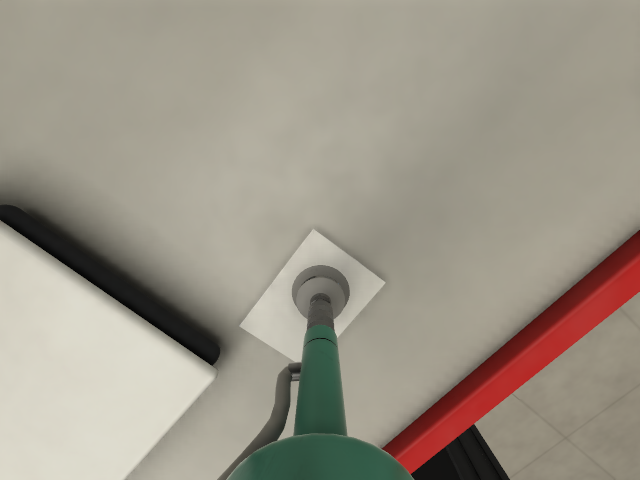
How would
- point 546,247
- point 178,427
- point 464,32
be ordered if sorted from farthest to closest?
point 178,427 → point 546,247 → point 464,32

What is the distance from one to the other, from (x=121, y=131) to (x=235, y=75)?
86 millimetres

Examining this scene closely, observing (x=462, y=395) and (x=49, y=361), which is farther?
(x=462, y=395)

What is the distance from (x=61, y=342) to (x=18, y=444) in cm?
10.1

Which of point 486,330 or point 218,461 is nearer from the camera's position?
point 486,330

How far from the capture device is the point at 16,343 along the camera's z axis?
0.156 metres

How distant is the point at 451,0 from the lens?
14.3 centimetres

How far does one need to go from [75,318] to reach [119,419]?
0.265ft

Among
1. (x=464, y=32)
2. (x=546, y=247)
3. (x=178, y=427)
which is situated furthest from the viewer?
(x=178, y=427)

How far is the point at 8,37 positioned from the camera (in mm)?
147

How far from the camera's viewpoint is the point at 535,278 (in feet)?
0.603

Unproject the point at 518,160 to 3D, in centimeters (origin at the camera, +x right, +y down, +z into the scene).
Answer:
(13.7, -5.5, 16.4)

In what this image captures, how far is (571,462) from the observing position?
1.239 m

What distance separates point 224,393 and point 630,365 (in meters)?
1.829

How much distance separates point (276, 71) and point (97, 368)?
230 mm

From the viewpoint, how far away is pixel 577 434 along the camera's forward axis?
3.926 feet

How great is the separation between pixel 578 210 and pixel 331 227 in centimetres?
17.9

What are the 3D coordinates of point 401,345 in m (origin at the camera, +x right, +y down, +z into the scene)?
(0.068, 0.088, 0.197)

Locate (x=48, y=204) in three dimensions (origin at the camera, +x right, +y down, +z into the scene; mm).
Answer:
(-195, -26, 171)

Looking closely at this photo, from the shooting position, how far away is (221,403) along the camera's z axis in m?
0.210

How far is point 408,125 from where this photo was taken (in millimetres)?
159

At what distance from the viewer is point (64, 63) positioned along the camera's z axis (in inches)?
5.92

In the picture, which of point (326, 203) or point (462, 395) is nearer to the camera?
point (326, 203)
